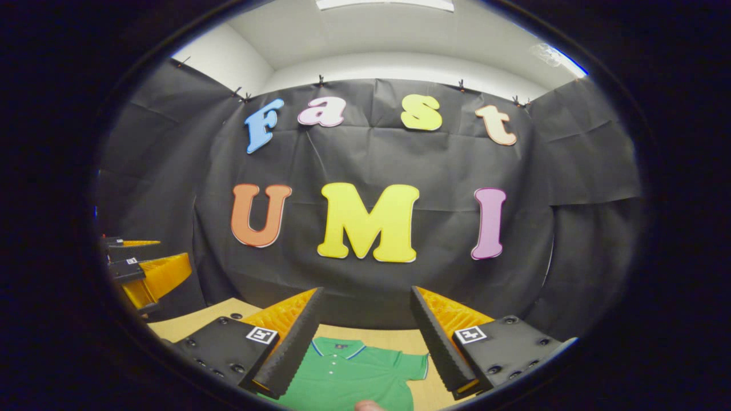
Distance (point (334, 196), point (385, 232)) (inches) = 9.0
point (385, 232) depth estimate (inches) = 24.3
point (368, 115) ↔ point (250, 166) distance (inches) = 22.5
